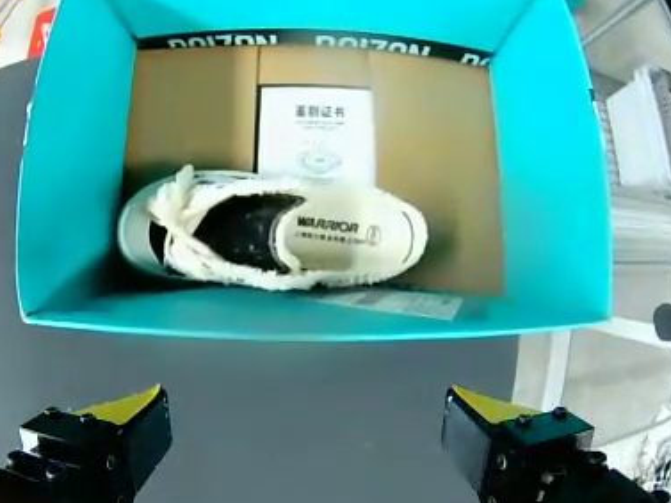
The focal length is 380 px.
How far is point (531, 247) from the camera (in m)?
0.296
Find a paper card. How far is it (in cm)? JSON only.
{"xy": [317, 130], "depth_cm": 34.4}
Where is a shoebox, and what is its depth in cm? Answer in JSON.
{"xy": [162, 68], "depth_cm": 33.8}
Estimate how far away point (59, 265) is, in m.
0.238
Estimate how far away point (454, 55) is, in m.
0.326
